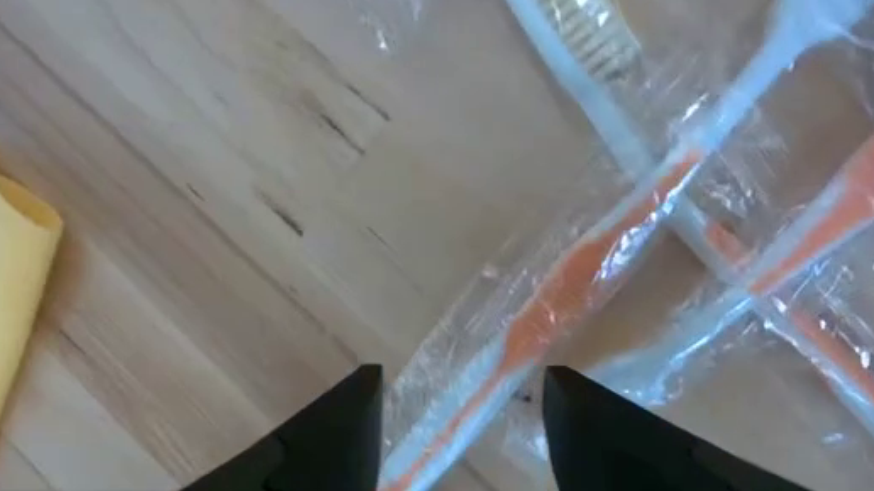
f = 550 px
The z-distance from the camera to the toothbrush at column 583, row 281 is 12.0 cm.
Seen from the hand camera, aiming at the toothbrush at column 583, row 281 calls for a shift up.
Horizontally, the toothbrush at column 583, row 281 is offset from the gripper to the right.
